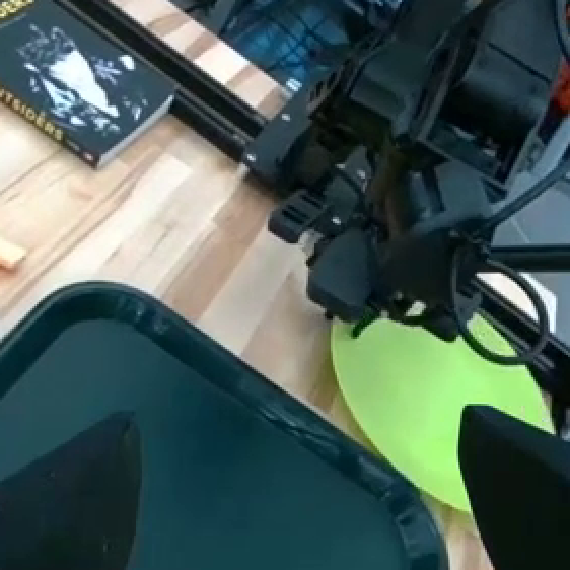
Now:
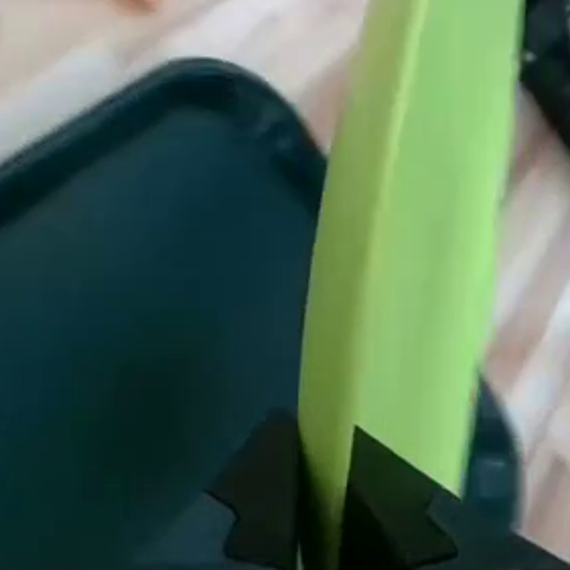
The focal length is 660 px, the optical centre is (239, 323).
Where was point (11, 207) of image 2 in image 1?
out of view
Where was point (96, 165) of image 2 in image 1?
out of view
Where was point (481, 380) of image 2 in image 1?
hidden
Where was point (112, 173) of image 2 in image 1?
[6, 405]
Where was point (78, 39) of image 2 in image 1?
out of view
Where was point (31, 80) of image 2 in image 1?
out of view
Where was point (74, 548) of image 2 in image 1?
out of view
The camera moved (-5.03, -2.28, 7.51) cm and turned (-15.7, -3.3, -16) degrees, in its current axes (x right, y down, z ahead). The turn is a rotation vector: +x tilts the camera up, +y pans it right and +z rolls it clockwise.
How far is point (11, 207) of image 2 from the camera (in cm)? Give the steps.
Same point in image 1: out of view, so can't triangulate
Depth by eye ≈ 30.1 cm
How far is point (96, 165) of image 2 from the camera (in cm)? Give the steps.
Same point in image 1: out of view, so can't triangulate
Depth by eye ≈ 33.5 cm
